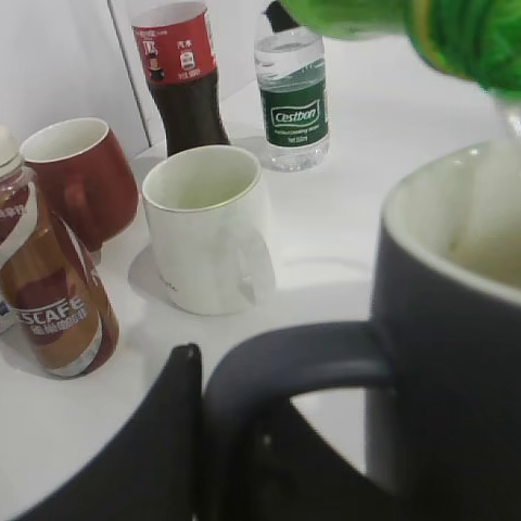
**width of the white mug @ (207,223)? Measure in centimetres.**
7.8 cm

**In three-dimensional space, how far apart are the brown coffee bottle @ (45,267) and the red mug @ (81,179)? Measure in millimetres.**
146 mm

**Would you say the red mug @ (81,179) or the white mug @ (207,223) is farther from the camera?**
the red mug

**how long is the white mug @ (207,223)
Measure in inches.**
4.6 in

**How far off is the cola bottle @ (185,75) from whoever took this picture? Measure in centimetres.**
42.6 cm

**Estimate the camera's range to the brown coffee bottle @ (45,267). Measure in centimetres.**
29.9 cm

